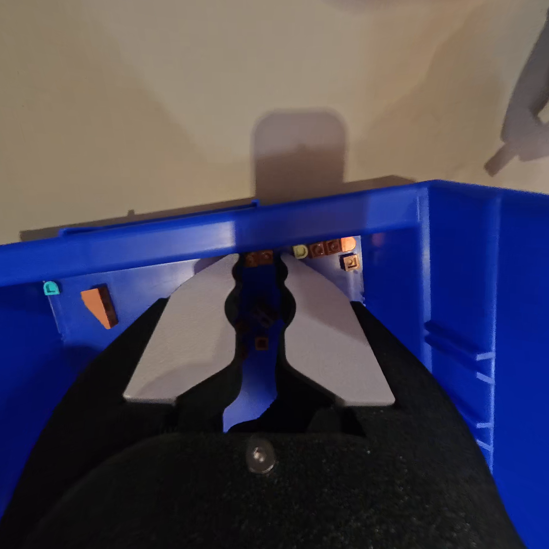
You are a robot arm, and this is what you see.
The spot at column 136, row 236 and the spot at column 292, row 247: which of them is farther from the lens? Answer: The spot at column 292, row 247.
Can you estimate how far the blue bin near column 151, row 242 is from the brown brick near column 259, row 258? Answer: 6.1 cm.
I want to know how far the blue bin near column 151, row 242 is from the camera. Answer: 9.4 cm.
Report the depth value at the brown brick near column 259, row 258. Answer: 14.2 cm.
